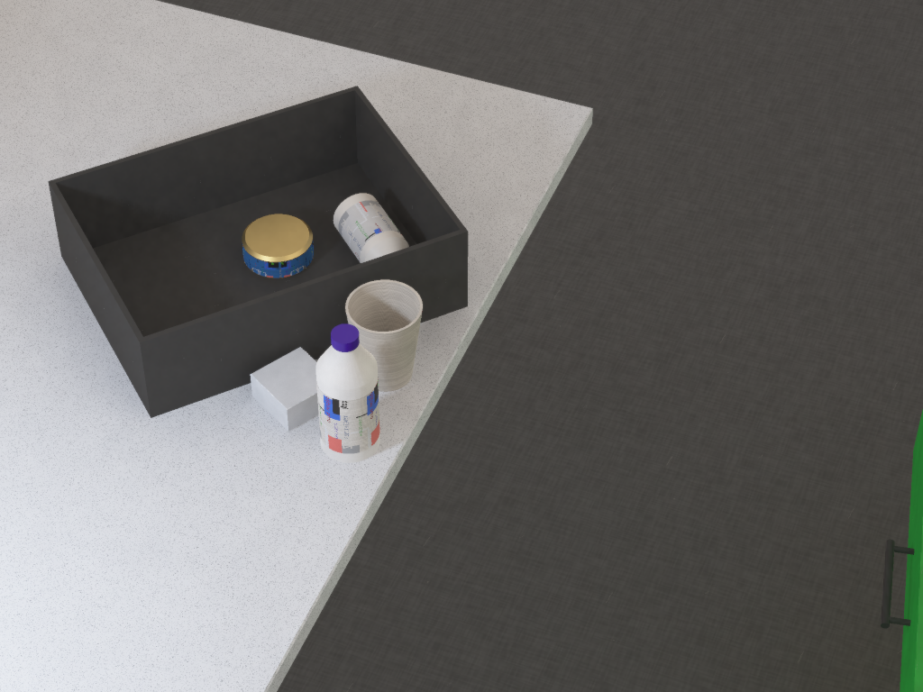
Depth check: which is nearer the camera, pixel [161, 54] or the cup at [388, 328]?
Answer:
the cup at [388, 328]
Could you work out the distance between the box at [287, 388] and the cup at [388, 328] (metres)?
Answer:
0.14 m
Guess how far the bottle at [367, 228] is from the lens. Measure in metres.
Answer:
2.53 m
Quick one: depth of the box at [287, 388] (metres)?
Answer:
2.38 m
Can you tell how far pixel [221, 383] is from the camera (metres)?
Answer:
2.41 m
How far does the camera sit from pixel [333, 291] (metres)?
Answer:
2.40 m
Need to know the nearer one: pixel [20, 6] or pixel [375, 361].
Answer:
pixel [375, 361]
